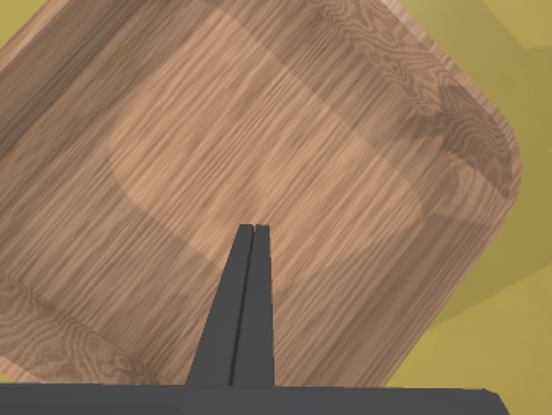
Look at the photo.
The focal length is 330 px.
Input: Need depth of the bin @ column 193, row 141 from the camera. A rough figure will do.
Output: 22 cm
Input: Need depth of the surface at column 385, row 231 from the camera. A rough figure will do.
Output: 25 cm
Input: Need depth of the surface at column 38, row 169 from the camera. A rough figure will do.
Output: 20 cm
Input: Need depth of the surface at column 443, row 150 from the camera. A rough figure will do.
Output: 25 cm
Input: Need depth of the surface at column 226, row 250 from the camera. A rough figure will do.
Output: 23 cm
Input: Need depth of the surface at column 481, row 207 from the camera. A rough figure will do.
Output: 21 cm
